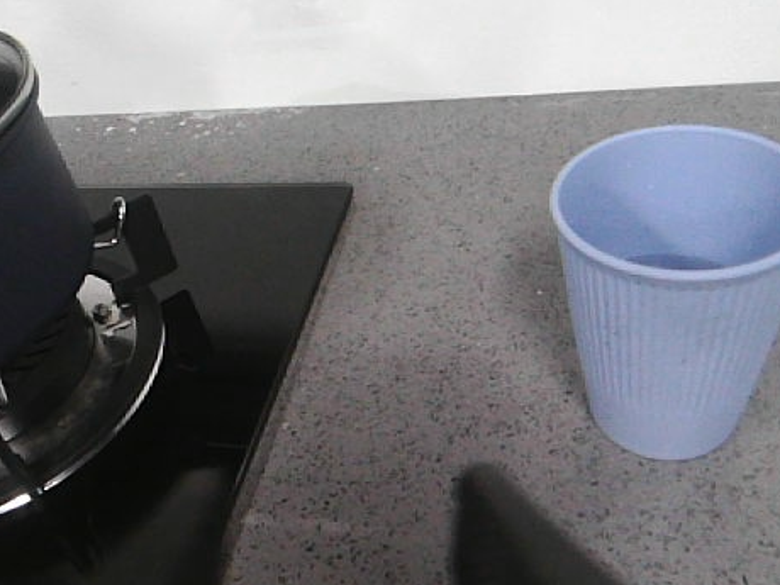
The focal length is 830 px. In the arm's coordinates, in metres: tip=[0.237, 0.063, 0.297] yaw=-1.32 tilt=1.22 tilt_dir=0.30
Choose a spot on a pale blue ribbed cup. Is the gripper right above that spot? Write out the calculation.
Pale blue ribbed cup: at (690, 226)
Where the gripper would land: below the image
Gap right in the image ~ 0.115 m
Gap up in the image ~ 0.187 m
Image right, in the arm's axes = (cos(yaw), sin(yaw)) = (cos(-1.32), sin(-1.32)) = (0.248, -0.969)
Image up, in the arm's axes = (-sin(yaw), cos(yaw)) = (0.969, 0.248)
Move = gap right * image right + gap up * image up = 0.115 * (0.248, -0.969) + 0.187 * (0.969, 0.248) = (0.210, -0.065) m
Target = tip + move = (0.237, 0.063) + (0.210, -0.065) = (0.447, -0.002) m
Length of the move = sqrt(0.210**2 + (-0.065)**2) = 0.220 m
Lined up (within 0.02 m)? 0.220 >= 0.02, so no
